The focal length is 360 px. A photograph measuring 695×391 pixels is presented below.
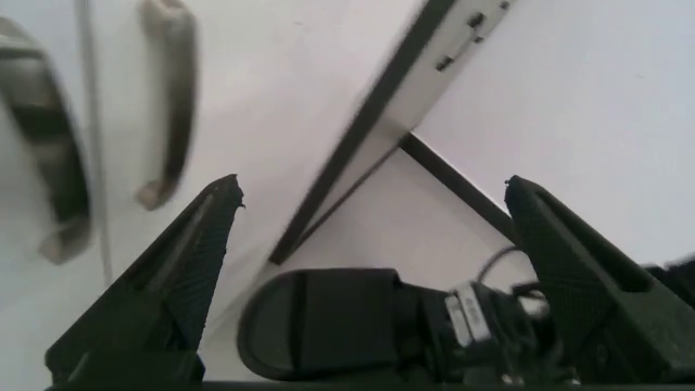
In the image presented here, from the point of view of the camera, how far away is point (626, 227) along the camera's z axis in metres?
0.98

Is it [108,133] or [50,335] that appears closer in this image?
[108,133]

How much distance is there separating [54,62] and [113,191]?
0.07 m

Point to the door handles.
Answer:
[168, 99]

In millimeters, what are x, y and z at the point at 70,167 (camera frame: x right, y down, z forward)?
(-105, -13, 134)

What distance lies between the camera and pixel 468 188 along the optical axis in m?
1.10

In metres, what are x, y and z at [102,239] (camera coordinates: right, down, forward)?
(-0.123, 0.019, 0.178)

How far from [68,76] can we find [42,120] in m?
0.02

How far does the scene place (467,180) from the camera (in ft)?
3.65

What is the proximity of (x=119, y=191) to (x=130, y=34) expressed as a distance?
76 millimetres

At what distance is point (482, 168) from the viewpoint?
3.597ft

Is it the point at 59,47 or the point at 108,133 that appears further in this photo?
the point at 108,133

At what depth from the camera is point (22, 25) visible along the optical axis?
101 millimetres

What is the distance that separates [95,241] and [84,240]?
1.5 centimetres

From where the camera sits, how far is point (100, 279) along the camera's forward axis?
0.638 feet

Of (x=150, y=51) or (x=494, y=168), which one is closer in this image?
(x=150, y=51)

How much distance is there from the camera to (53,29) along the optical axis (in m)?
0.11

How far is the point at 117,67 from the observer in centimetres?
13.6
